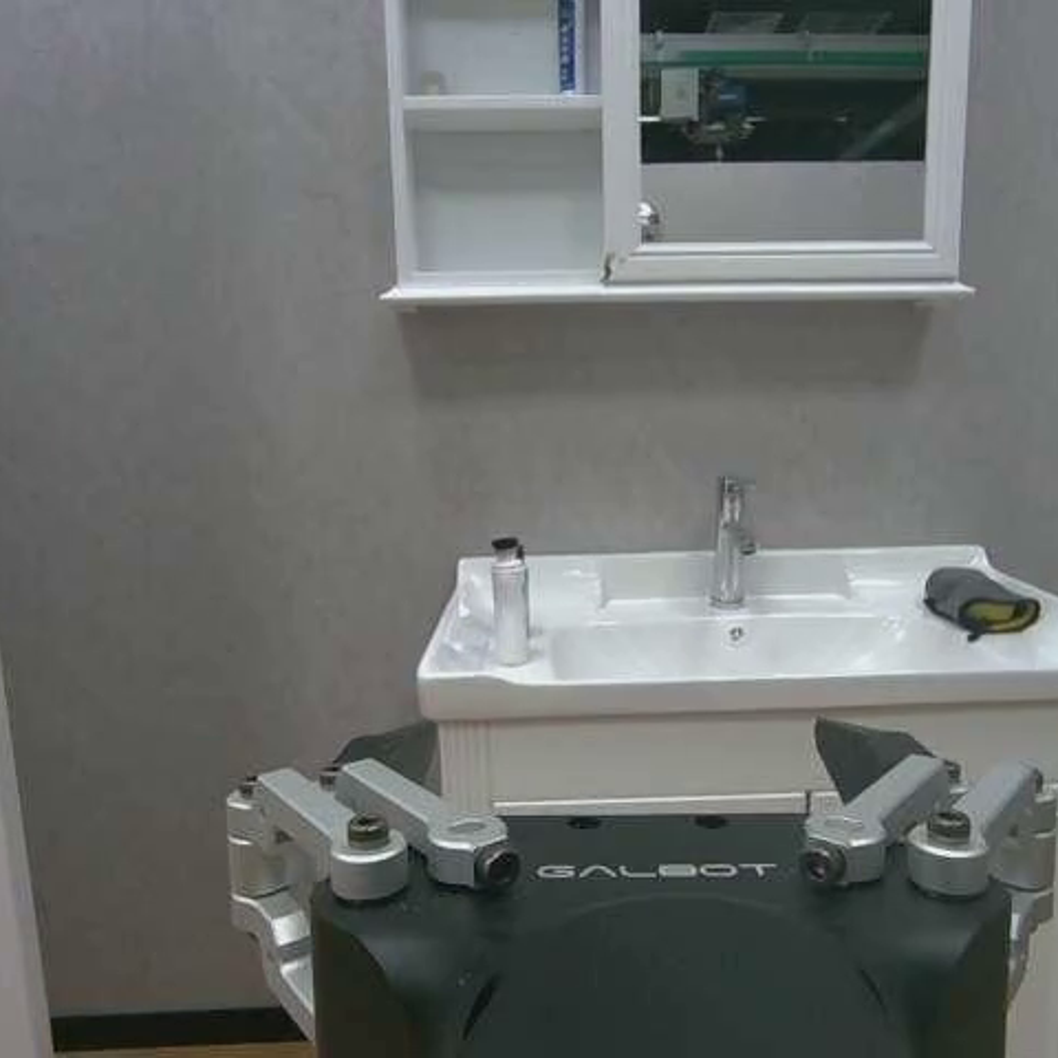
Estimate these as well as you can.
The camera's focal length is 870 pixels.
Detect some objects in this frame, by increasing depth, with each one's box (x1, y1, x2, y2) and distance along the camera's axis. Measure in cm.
- white bottle: [492, 538, 531, 668]; 98.7 cm
- dark gray cloth: [926, 566, 1040, 641]; 112.4 cm
- white door: [602, 0, 972, 284]; 114.9 cm
- white mirror cabinet: [386, 0, 972, 306]; 119.7 cm
- silver faucet: [710, 476, 756, 608]; 123.3 cm

